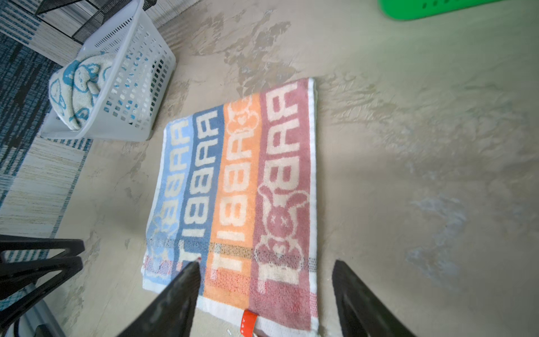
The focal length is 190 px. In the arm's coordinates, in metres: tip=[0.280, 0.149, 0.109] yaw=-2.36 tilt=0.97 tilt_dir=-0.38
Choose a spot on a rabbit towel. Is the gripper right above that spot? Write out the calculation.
Rabbit towel: at (233, 214)
Going straight down, the gripper lands at: (317, 263)
Gap right in the picture ≈ -0.096 m
Gap up in the picture ≈ 0.048 m
Picture right, in the arm's axes = (cos(yaw), sin(yaw)) = (cos(-2.36), sin(-2.36)) = (-0.710, -0.704)
Picture up, in the arm's axes = (-sin(yaw), cos(yaw)) = (0.704, -0.710)
Move = gap right · picture right + gap up · picture up = -0.096 · (-0.710, -0.704) + 0.048 · (0.704, -0.710) = (0.102, 0.034) m
Target = tip + move = (0.280, 0.149) + (0.102, 0.034) = (0.382, 0.183) m
Distance to move = √(0.102² + 0.034²) = 0.108 m
Lined up (within 0.02 m)? 0.108 ≥ 0.02, so no
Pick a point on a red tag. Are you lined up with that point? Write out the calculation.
Red tag: at (249, 316)
Going straight down, the gripper lands at: (317, 263)
Gap right in the picture ≈ -0.069 m
Gap up in the picture ≈ -0.044 m
Picture right, in the arm's axes = (cos(yaw), sin(yaw)) = (cos(-2.36), sin(-2.36)) = (-0.710, -0.704)
Picture up, in the arm's axes = (-sin(yaw), cos(yaw)) = (0.704, -0.710)
Move = gap right · picture right + gap up · picture up = -0.069 · (-0.710, -0.704) + (-0.044) · (0.704, -0.710) = (0.018, 0.080) m
Target = tip + move = (0.280, 0.149) + (0.018, 0.080) = (0.298, 0.229) m
Distance to move = √(0.018² + 0.080²) = 0.082 m
Lined up (within 0.02 m)? 0.082 ≥ 0.02, so no
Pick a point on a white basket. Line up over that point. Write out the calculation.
White basket: at (126, 108)
Going straight down, the gripper lands at: (317, 263)
Gap right in the picture ≈ -0.302 m
Gap up in the picture ≈ 0.234 m
Picture right, in the arm's axes = (cos(yaw), sin(yaw)) = (cos(-2.36), sin(-2.36)) = (-0.710, -0.704)
Picture up, in the arm's axes = (-sin(yaw), cos(yaw)) = (0.704, -0.710)
Move = gap right · picture right + gap up · picture up = -0.302 · (-0.710, -0.704) + 0.234 · (0.704, -0.710) = (0.379, 0.046) m
Target = tip + move = (0.280, 0.149) + (0.379, 0.046) = (0.659, 0.195) m
Distance to move = √(0.379² + 0.046²) = 0.382 m
Lined up to begin with (within 0.02 m)? 0.382 ≥ 0.02, so no
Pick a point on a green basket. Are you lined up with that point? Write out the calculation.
Green basket: at (422, 11)
Going straight down, the gripper lands at: (317, 263)
Gap right in the picture ≈ 0.125 m
Gap up in the picture ≈ 0.200 m
Picture right, in the arm's axes = (cos(yaw), sin(yaw)) = (cos(-2.36), sin(-2.36)) = (-0.710, -0.704)
Picture up, in the arm's axes = (-sin(yaw), cos(yaw)) = (0.704, -0.710)
Move = gap right · picture right + gap up · picture up = 0.125 · (-0.710, -0.704) + 0.200 · (0.704, -0.710) = (0.052, -0.230) m
Target = tip + move = (0.280, 0.149) + (0.052, -0.230) = (0.332, -0.081) m
Distance to move = √(0.052² + (-0.230)²) = 0.236 m
Lined up (within 0.02 m)? 0.236 ≥ 0.02, so no
